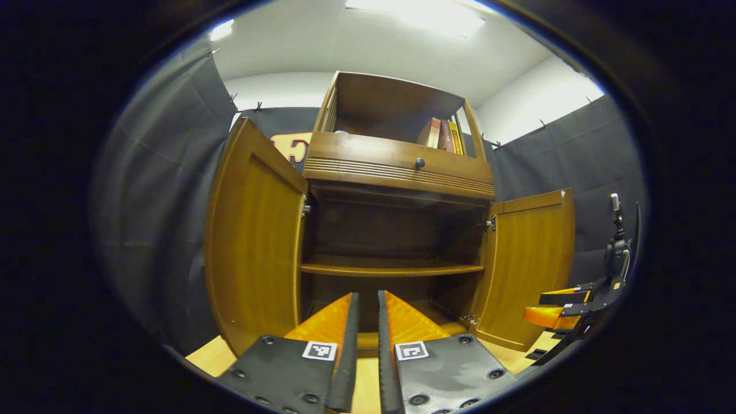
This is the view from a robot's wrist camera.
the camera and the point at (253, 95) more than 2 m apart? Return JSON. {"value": false}
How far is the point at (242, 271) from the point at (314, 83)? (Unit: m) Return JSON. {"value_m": 1.760}
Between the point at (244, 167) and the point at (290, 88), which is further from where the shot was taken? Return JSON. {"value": "point at (290, 88)"}
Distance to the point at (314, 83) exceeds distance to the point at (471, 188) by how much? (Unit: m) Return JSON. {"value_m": 0.742}
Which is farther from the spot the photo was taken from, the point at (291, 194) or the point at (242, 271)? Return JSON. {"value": "point at (291, 194)"}
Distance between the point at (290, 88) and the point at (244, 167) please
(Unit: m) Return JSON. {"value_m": 1.614}
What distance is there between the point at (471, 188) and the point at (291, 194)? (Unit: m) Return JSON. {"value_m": 0.482}
